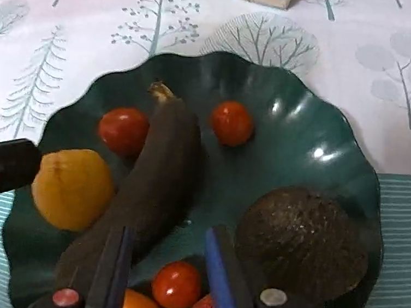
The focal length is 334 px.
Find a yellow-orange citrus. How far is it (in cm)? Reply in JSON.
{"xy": [72, 189], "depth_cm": 18.1}
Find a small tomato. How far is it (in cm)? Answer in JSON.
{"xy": [177, 285], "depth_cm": 16.6}
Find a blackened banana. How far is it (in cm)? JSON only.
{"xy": [160, 175], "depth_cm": 18.8}
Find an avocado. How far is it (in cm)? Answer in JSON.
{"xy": [303, 246], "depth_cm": 13.6}
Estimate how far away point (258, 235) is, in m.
0.147
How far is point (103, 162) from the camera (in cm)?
19.8
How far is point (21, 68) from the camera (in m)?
0.314
